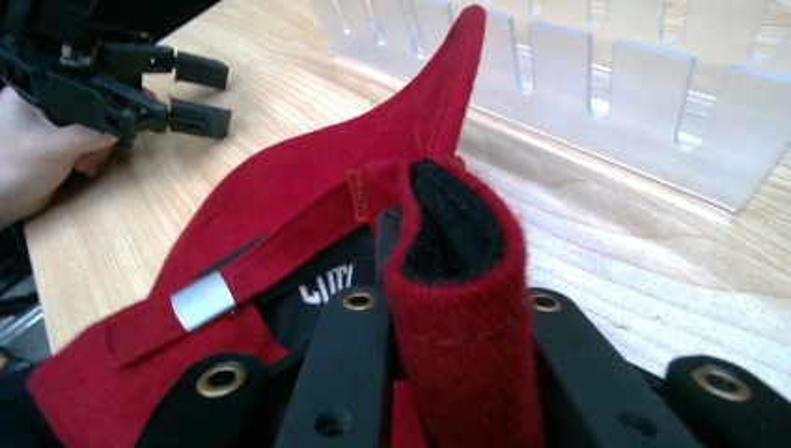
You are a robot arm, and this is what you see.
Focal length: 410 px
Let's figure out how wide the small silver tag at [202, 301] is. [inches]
approximately 1 in
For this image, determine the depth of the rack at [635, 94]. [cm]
approximately 17 cm
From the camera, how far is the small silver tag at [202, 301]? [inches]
approximately 7 in
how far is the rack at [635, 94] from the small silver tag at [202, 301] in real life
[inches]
approximately 8 in
